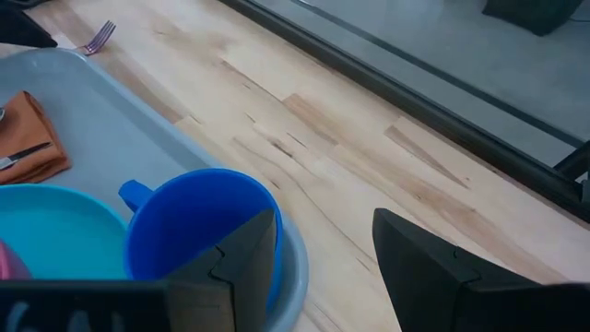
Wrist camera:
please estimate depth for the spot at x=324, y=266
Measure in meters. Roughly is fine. 0.25 m
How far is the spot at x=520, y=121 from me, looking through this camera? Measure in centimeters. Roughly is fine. 163 cm
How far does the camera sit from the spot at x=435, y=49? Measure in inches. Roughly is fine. 79 in
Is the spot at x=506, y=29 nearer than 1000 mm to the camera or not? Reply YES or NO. NO
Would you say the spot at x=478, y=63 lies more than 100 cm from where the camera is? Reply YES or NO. YES
